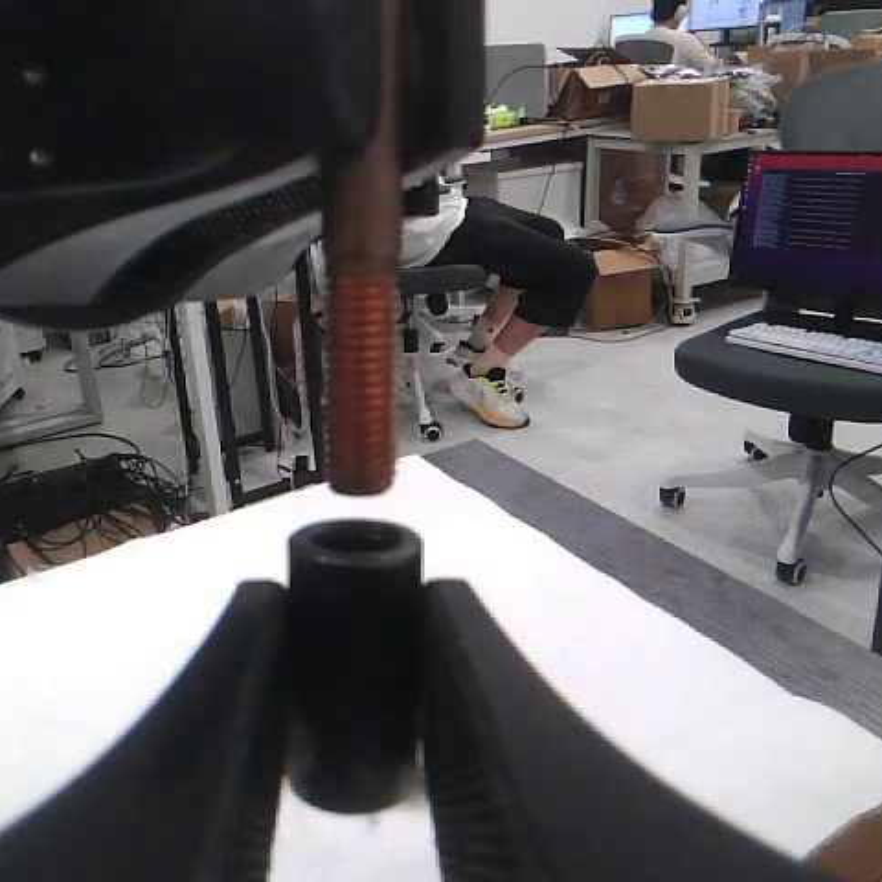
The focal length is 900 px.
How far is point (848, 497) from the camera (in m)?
2.071
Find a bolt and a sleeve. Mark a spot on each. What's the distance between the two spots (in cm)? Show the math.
Bolt: at (362, 333), depth ~ 10.2 cm
Sleeve: at (355, 678), depth ~ 10.7 cm
Offset in the image plane ~ 4.1 cm
Depth offset = 10.7 - 10.2 = 0.5 cm
Distance = sqrt(offset in the image plane**2 + depth offset**2) = sqrt(4.1**2 + 0.5**2) = 4.1 cm
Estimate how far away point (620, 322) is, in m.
3.363
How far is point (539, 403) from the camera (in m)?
2.825
